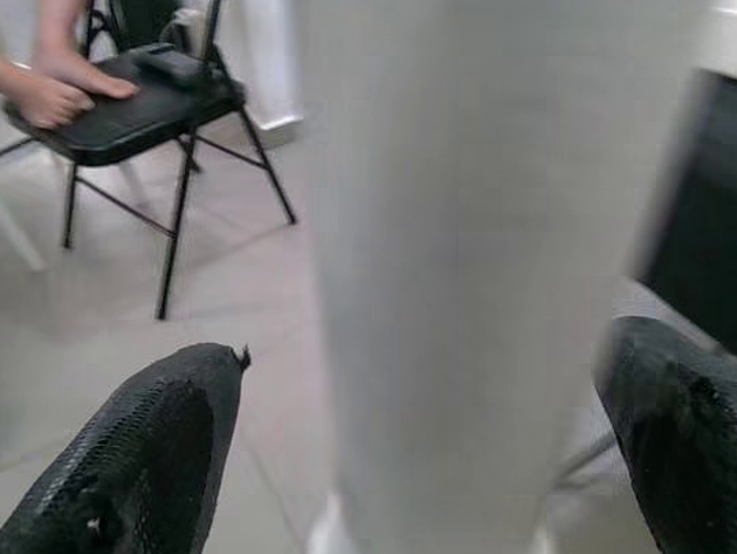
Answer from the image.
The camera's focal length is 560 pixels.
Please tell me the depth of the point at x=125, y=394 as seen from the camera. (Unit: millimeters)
Approximately 76 millimeters
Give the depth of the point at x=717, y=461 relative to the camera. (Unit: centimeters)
Approximately 6.6 centimeters
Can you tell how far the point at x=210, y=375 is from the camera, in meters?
Approximately 0.090 meters
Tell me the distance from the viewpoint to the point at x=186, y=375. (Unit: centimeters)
Approximately 8.5 centimeters
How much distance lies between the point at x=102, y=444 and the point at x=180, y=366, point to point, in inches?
Approximately 1.0 inches
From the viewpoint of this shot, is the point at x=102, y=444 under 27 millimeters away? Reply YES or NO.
NO
